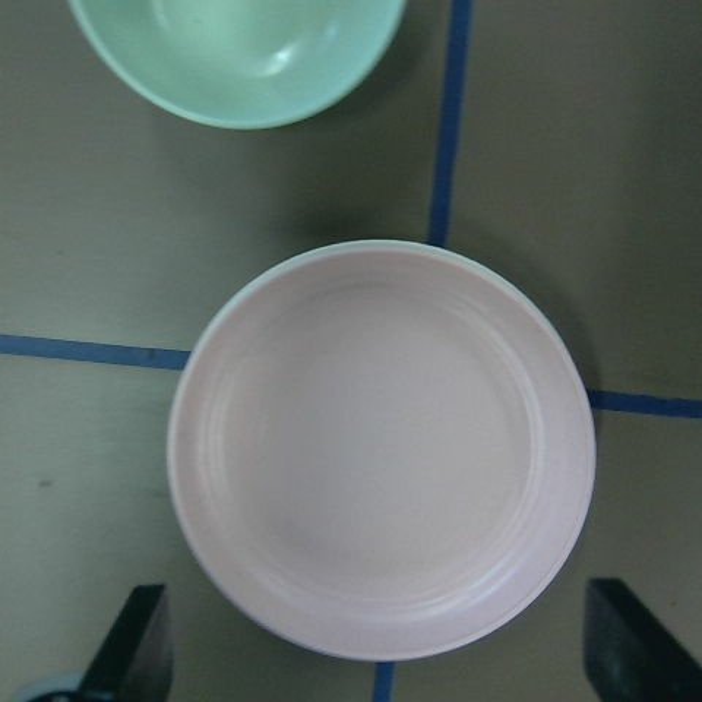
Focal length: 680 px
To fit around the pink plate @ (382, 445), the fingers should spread 206 mm.
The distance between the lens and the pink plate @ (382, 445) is 350 mm.
